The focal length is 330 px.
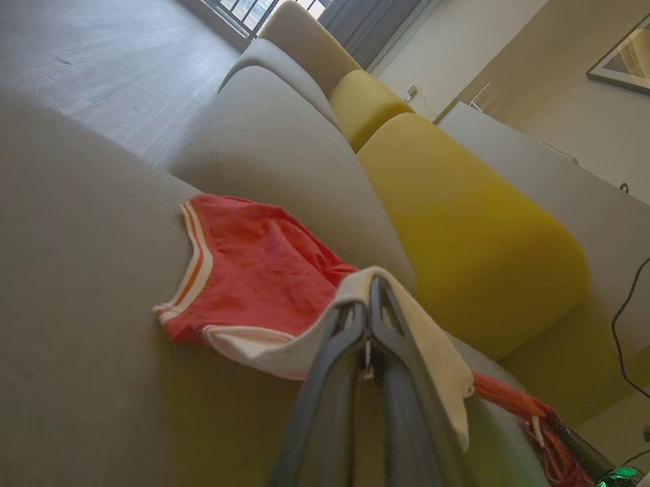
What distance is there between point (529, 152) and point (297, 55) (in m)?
2.021

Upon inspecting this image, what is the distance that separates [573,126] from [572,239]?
97.5cm

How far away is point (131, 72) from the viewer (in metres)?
1.380

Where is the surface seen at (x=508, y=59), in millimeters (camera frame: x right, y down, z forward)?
(963, -976, 1662)

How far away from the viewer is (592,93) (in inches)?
53.69

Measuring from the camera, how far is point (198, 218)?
31.3 cm

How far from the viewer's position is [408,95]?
2.301m

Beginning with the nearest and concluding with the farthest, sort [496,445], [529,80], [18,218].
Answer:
[18,218] < [496,445] < [529,80]

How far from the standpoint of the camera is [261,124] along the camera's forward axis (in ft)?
2.511

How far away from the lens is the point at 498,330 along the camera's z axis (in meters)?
0.789

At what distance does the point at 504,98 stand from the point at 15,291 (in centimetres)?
213.1

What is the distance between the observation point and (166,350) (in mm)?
203

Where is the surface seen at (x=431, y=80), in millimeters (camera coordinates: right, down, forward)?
(699, -1074, 2135)

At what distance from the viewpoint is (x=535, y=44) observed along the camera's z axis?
1.622 metres

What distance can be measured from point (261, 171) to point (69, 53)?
105.7 cm

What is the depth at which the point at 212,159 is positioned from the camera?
1.856 feet

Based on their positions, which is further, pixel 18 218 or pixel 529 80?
pixel 529 80

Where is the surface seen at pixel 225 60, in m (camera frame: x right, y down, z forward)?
(-0.740, -1.373, 2.615)

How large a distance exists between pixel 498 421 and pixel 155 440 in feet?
1.439

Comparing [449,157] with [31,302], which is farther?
[449,157]

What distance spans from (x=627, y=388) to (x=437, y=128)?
3.604ft

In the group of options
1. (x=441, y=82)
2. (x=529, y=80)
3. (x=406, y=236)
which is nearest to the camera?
(x=406, y=236)
